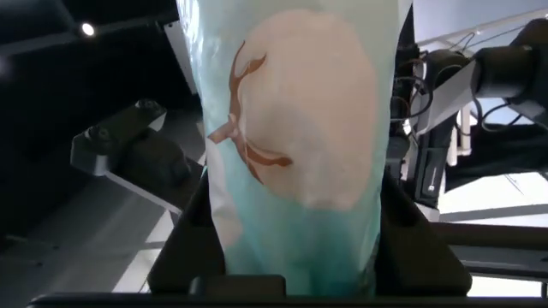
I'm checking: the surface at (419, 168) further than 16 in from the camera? Yes.
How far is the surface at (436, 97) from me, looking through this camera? Approximately 45.4 cm.
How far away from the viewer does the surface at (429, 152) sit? Approximately 53.0 cm.
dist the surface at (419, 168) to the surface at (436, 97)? Approximately 15.4 cm.
